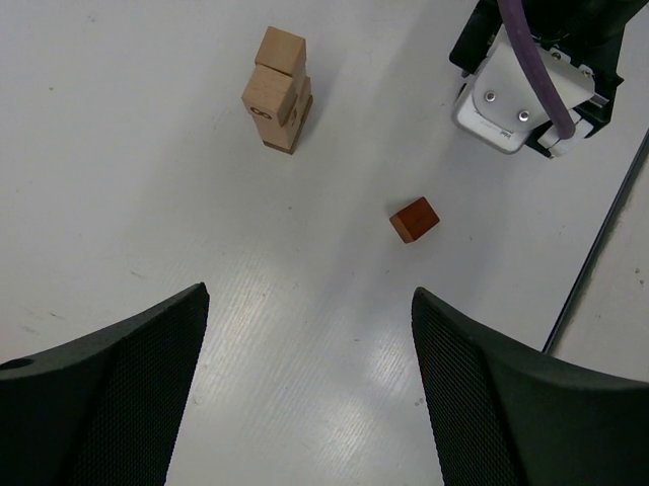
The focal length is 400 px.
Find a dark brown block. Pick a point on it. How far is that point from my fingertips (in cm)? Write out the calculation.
Where the fingertips would meet: at (307, 292), depth: about 14.9 cm
Dark brown block: at (418, 217), depth: about 36.6 cm
Ahead = object depth - fingertip depth = 36.6 - 14.9 = 21.7 cm
Right of the fingertips: about 9.4 cm
Down from the fingertips: about -4.4 cm
Distance = sqrt(ahead^2 + right^2 + down^2) = sqrt(21.7^2 + 9.4^2 + (-4.4)^2) = 24.1 cm
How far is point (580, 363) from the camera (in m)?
0.377
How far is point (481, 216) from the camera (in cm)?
39.0
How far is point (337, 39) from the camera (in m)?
0.400
